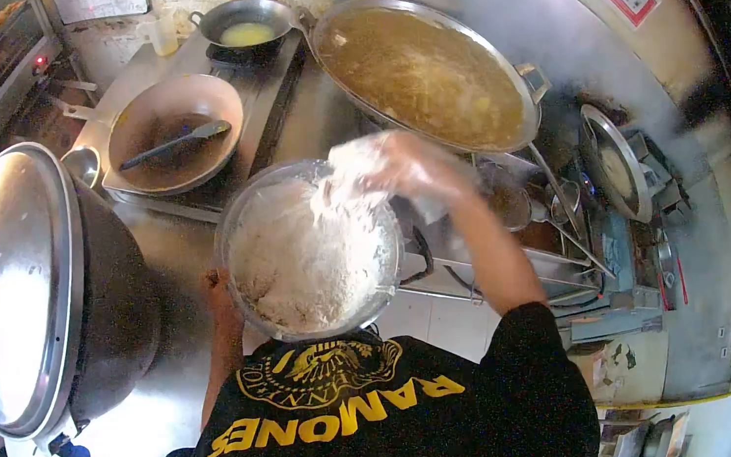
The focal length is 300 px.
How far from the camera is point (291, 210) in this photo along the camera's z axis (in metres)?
0.682

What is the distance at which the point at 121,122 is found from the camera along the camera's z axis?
0.455 meters

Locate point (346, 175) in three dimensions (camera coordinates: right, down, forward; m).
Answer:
(-0.024, -0.067, 0.383)

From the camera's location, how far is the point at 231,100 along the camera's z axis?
1.851 feet

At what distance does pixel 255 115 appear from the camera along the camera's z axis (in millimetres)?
675

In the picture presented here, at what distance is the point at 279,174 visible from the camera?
2.022 feet

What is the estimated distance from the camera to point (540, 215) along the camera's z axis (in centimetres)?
88.7

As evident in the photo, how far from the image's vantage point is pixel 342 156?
0.378 meters

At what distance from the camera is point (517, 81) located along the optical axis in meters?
0.694

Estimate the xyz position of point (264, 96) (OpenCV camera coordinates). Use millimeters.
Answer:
(-258, -347, 706)

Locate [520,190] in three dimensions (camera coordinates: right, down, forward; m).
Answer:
(0.512, -0.122, 0.890)

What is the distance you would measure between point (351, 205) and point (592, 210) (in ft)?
3.479

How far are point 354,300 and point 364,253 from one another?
0.115 m

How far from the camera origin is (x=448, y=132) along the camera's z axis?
555mm
